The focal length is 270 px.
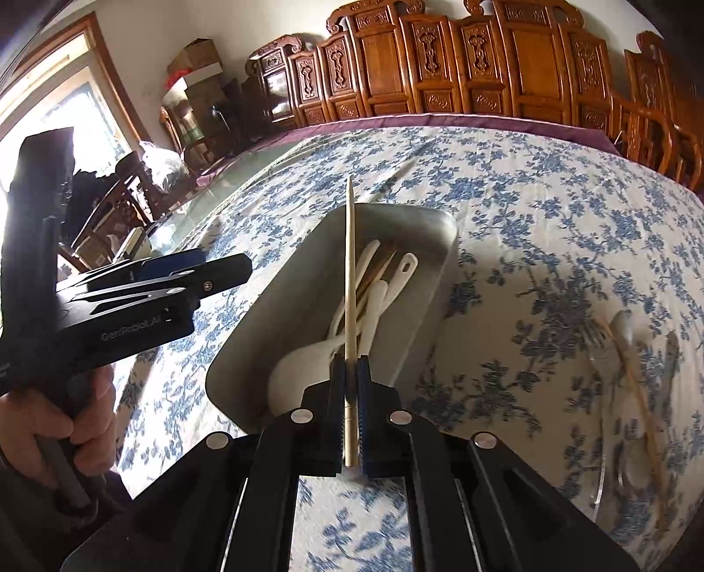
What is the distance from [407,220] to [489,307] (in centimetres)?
10.3

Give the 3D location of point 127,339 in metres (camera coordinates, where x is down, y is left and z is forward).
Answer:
(0.016, 0.085, 0.077)

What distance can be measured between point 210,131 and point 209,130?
0.013 m

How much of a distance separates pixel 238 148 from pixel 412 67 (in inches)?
45.20

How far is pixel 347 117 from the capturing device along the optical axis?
1202mm

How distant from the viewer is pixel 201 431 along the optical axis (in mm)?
195

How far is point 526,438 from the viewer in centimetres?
12.8

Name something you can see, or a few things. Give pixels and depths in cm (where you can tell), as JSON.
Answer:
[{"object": "metal spoon", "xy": [625, 330]}, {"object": "pale chopstick", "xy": [350, 273], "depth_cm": 15.9}, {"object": "metal tray", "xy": [423, 308]}]

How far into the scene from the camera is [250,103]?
1.424 metres

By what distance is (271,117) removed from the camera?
143.7 centimetres

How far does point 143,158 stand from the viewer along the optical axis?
131.2 cm

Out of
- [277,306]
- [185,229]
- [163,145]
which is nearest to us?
[277,306]

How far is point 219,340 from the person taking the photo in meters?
0.262

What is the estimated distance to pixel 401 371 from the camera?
0.135m

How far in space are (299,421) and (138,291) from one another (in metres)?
0.090

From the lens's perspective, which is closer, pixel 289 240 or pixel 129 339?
pixel 129 339

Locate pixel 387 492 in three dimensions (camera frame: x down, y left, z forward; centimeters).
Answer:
(12.1, -2.3, 13.5)

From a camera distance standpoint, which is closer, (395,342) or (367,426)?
(367,426)
